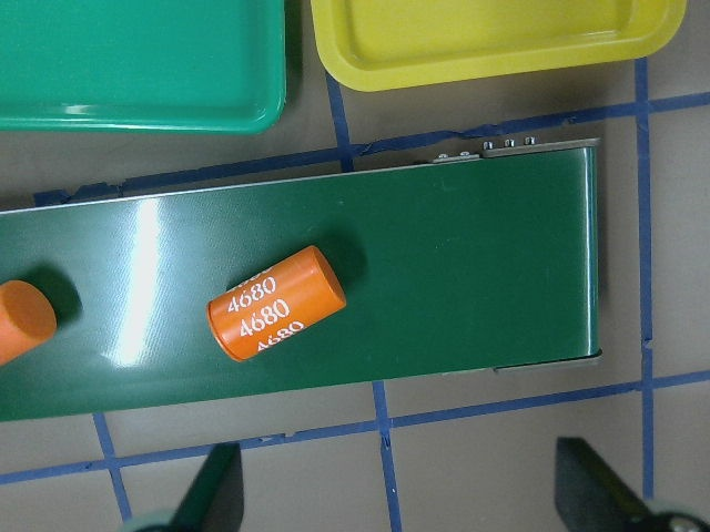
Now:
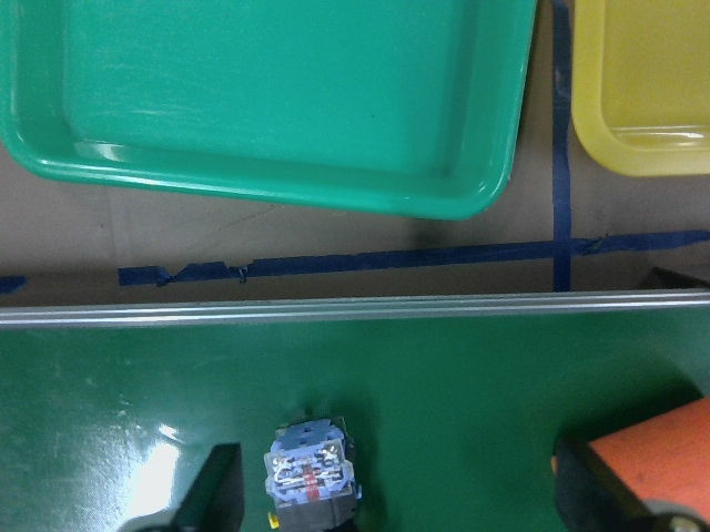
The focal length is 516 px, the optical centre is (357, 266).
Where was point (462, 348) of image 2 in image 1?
[241, 212]
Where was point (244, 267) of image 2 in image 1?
[120, 185]
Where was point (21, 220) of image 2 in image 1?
out of view
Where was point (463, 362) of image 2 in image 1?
[244, 222]
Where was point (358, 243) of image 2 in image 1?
[198, 160]
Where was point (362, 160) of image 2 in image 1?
[190, 100]
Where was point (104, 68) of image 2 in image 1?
[6, 51]
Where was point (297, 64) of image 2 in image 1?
[136, 36]
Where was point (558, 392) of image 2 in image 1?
[311, 238]
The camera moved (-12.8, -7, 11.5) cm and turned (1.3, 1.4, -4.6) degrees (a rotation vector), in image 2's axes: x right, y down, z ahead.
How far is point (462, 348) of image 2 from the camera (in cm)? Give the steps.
Same point in image 1: (241, 212)
Lens distortion: small
Without the rotation = (241, 212) rotated by (-1.3, -1.4, 4.6) degrees = (232, 214)
Shift in x = 232 - 462 = -230 px
Pixels from centre = 232 - 357 = -125 px
Depth = (focal length × move right - pixels from centre × move ahead) / shift = (516 × (-12.8) - (-125) × 11.5) / (-230) = (-6604.8 - (-1437.5)) / (-230) = -5167.3 / (-230) = 22.5 cm
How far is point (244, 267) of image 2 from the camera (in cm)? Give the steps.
Same point in image 1: (120, 185)
Lens distortion: small
Without the rotation = (120, 185) rotated by (-1.3, -1.4, 4.6) degrees = (112, 177)
Shift in x = 112 - 244 = -132 px
Pixels from centre = 112 - 357 = -245 px
Depth = (focal length × move right - pixels from centre × move ahead) / shift = (516 × (-12.8) - (-245) × 11.5) / (-132) = (-6604.8 - (-2817.5)) / (-132) = -3787.3 / (-132) = 28.7 cm
